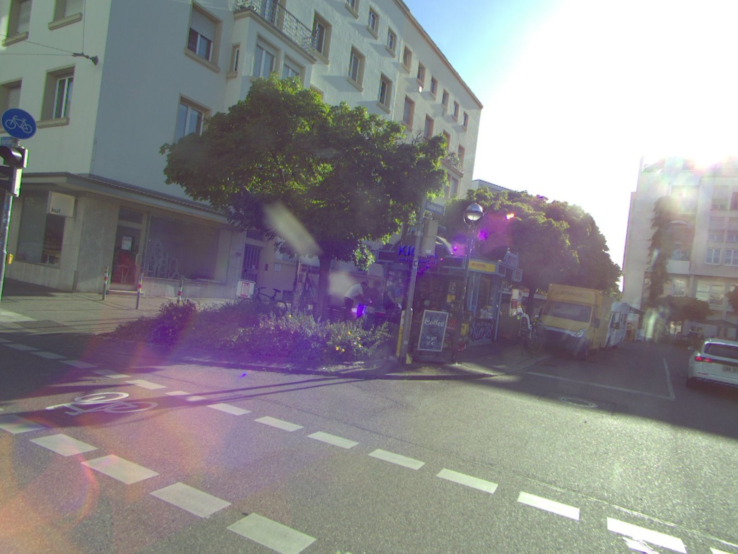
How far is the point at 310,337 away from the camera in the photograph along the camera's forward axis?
906 cm

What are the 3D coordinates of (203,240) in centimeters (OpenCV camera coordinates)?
(-735, -154, 2091)

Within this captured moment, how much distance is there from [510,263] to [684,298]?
1214 inches

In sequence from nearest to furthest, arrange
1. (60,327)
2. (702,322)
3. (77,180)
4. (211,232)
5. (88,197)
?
(60,327)
(77,180)
(88,197)
(211,232)
(702,322)

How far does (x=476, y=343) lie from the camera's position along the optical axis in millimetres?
15721

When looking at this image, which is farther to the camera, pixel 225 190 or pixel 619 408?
pixel 225 190

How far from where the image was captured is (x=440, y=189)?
32.9 feet

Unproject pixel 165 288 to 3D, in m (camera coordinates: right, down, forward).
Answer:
(-7.16, 0.39, 16.65)

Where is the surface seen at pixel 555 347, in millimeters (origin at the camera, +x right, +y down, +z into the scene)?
(6979, 2525, 16644)

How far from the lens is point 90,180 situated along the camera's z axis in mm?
13284

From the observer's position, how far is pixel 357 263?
1024 centimetres

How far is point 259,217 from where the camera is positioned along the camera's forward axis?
9.86m

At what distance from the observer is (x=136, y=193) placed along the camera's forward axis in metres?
14.4

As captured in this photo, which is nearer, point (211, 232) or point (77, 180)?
point (77, 180)

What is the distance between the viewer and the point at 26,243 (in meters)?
16.6

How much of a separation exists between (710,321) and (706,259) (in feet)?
24.0

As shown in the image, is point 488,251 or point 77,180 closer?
point 77,180

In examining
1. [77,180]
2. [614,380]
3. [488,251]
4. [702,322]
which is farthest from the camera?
[702,322]

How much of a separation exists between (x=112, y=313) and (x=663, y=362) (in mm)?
21665

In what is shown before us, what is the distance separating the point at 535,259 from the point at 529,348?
4.41 metres

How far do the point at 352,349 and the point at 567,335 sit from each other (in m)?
10.7

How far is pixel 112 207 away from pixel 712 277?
159 ft

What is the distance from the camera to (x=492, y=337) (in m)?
17.2
